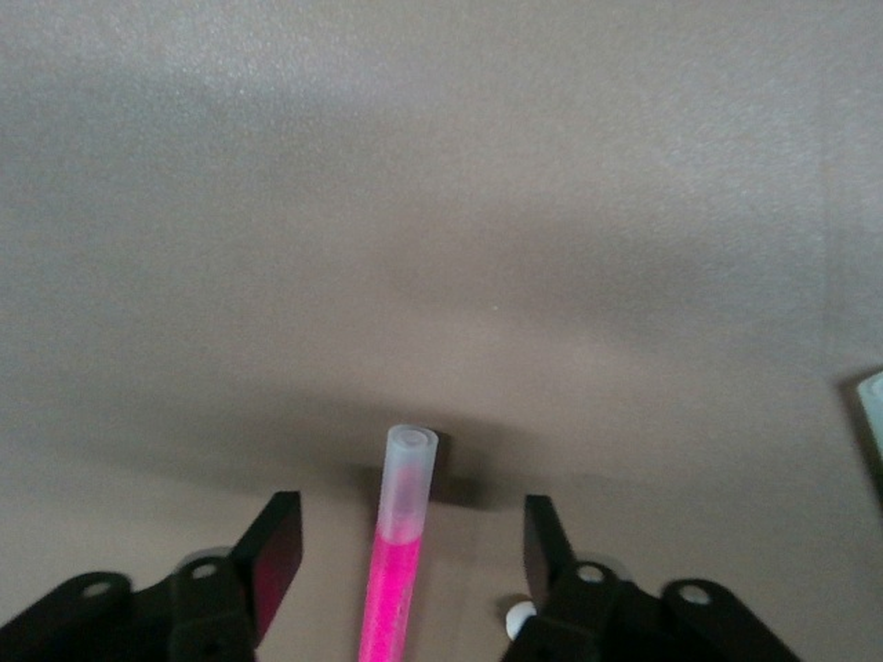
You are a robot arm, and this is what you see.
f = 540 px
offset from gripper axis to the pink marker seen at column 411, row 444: 0.000 metres right, 0.029 metres up
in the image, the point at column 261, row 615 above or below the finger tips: below
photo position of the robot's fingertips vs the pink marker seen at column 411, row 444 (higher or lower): lower
